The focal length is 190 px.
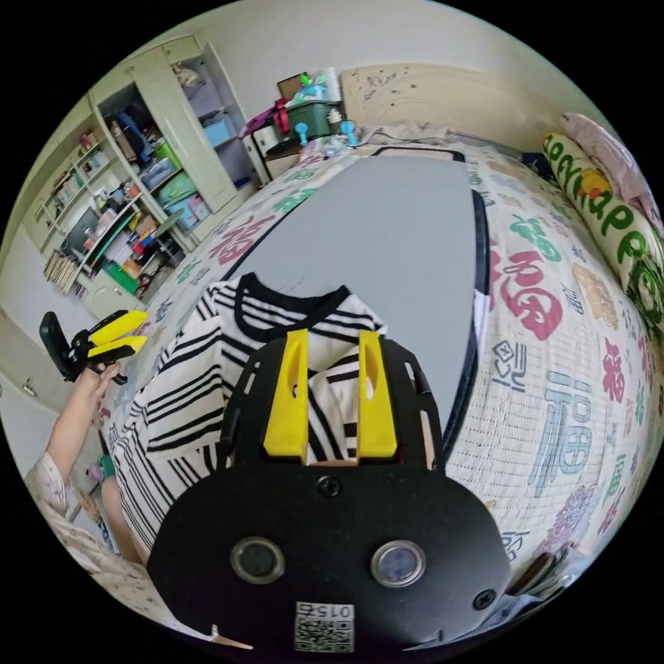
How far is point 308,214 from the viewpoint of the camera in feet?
2.251

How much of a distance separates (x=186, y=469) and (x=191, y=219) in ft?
10.915

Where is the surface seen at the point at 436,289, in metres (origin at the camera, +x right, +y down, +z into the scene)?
(0.218, -0.099, 0.366)

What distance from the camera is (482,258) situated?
0.372 meters

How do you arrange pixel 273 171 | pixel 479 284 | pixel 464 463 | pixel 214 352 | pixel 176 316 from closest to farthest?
pixel 464 463, pixel 479 284, pixel 214 352, pixel 176 316, pixel 273 171

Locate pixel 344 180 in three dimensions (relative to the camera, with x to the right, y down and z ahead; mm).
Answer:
(60, -798, 804)

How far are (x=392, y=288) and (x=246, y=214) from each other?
3.766ft

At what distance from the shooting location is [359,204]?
61.9 centimetres

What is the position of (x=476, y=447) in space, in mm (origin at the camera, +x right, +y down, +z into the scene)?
(235, 180, 236)

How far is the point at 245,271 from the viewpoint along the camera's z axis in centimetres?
62.1

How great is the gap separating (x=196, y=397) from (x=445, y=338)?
0.588 m

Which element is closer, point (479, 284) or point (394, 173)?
point (479, 284)

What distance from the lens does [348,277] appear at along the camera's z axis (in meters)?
0.446

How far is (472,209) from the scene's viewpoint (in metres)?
0.462

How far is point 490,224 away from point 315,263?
22.65 inches

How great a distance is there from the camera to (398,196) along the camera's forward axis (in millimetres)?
583

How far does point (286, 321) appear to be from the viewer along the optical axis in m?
0.432

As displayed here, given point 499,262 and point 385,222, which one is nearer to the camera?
point 499,262

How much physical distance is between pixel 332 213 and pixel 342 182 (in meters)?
0.345

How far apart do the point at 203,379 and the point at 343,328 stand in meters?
0.389

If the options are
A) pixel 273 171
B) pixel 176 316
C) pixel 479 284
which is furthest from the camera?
pixel 273 171

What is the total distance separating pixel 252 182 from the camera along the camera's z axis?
2.539 metres

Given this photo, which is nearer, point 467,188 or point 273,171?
point 467,188
